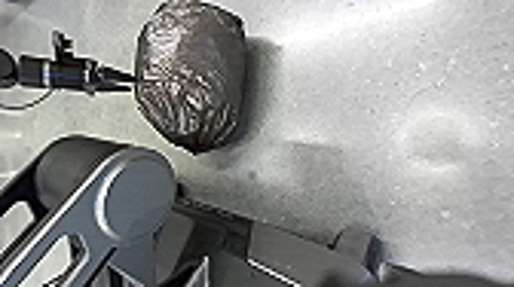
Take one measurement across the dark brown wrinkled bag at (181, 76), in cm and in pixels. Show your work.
Real span: about 24.3 cm
Edge pixels: (136, 76), (243, 76)
Span in pixels = 243 - 136 = 107 px
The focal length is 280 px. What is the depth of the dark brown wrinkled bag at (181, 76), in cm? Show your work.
Depth = focal length * real span / span in pixels = 280 * 24.3 / 107 = 63.6 cm
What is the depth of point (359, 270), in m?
0.416
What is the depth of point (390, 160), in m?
0.553
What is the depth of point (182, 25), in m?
0.595
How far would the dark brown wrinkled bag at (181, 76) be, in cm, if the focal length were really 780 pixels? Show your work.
Depth = focal length * real span / span in pixels = 780 * 24.3 / 107 = 177.1 cm
